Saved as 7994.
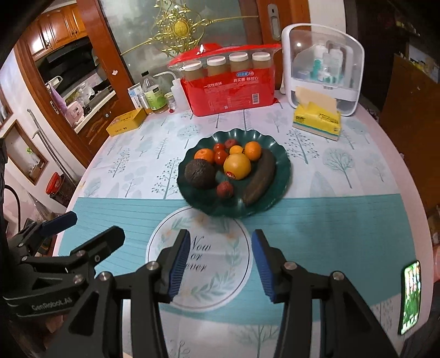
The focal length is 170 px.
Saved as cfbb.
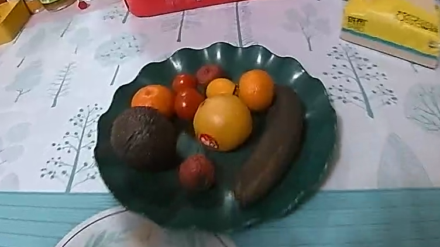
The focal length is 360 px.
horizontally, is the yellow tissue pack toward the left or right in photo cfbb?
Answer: Right.
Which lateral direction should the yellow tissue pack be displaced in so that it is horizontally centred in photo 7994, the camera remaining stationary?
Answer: Left.
